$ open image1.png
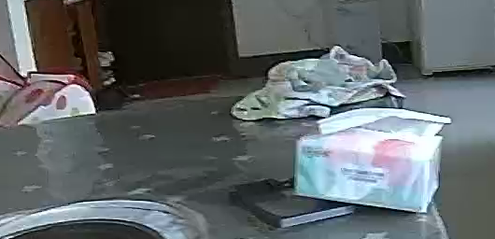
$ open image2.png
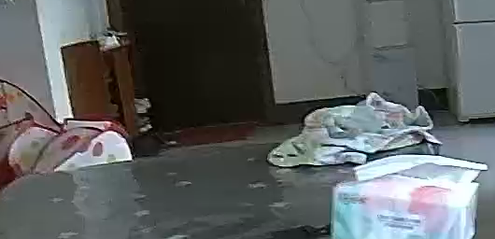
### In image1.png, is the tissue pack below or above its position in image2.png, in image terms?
Above.

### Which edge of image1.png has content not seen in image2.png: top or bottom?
Bottom.

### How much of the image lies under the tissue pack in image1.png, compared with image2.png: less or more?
More.

